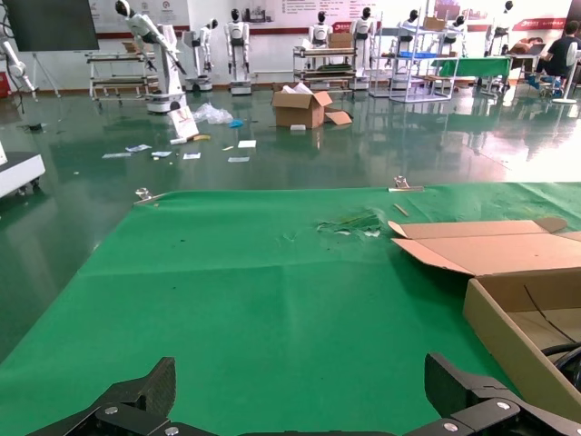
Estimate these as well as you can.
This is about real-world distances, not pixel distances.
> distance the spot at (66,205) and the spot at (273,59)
Around 414 cm, point to point.
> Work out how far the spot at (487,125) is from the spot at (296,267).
433 cm or so.
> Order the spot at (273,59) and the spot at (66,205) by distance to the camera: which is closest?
It looks like the spot at (66,205) is nearer.
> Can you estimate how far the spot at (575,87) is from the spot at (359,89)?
It comes to 307 cm.
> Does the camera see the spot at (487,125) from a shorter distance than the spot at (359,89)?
Yes.
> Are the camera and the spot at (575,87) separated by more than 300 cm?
Yes.
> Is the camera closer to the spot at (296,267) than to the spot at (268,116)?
Yes.
